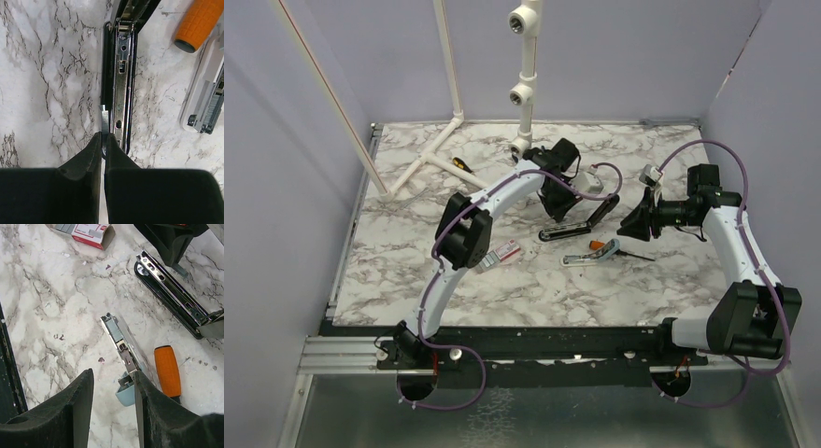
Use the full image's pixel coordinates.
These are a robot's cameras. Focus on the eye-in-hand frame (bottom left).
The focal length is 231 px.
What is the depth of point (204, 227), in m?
0.178
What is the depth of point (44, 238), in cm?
43.1
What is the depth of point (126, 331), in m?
0.328
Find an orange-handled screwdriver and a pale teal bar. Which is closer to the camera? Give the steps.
Orange-handled screwdriver: at (167, 371), depth ~ 28.3 cm
Pale teal bar: at (116, 331), depth ~ 31.5 cm
Depths: 28.3 < 31.5
Closer to the camera: orange-handled screwdriver
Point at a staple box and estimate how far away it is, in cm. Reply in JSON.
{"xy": [86, 228], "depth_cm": 38.2}
